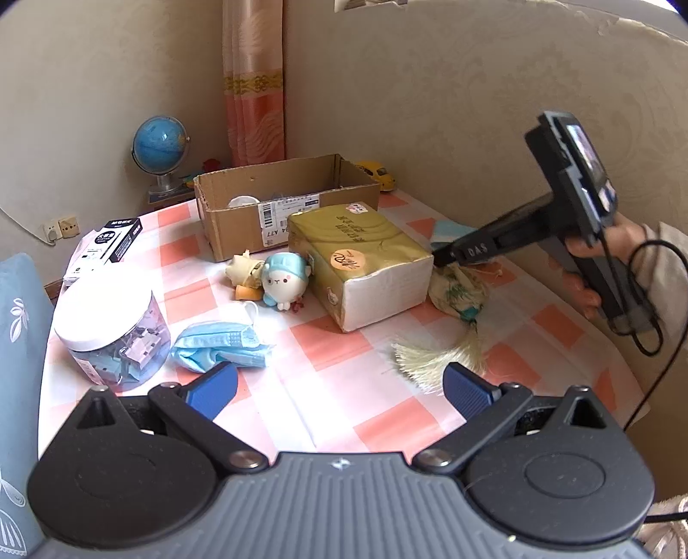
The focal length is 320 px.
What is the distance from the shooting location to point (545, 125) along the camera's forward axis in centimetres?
15.2

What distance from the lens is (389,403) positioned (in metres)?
0.231

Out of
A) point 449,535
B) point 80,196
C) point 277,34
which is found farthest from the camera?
point 80,196

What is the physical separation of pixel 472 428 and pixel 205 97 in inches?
53.72

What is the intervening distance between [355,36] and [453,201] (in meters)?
0.406

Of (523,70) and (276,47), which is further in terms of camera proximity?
(276,47)

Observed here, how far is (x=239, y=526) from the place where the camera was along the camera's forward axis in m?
0.041

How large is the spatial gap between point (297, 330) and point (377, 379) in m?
0.087

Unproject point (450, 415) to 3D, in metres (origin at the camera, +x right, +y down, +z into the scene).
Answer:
(0.084, 0.096, 0.222)

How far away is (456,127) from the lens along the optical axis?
0.408 meters

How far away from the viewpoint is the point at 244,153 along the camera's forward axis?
2.916ft

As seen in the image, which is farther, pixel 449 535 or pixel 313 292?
pixel 313 292

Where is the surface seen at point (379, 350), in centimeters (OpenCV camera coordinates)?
(3.4, 5.3, 27.4)

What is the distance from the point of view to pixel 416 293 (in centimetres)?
30.3

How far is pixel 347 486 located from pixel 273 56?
1.009 m

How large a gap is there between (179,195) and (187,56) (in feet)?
1.881

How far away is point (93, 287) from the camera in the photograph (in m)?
0.220

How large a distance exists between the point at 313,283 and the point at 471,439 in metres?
0.262

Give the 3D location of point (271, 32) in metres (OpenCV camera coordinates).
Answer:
(-0.197, -0.737, 0.683)

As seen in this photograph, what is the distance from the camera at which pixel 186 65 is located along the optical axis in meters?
0.898

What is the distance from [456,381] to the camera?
121 millimetres

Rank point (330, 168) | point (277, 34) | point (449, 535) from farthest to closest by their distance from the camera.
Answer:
1. point (277, 34)
2. point (330, 168)
3. point (449, 535)

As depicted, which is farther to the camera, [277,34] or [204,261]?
[277,34]
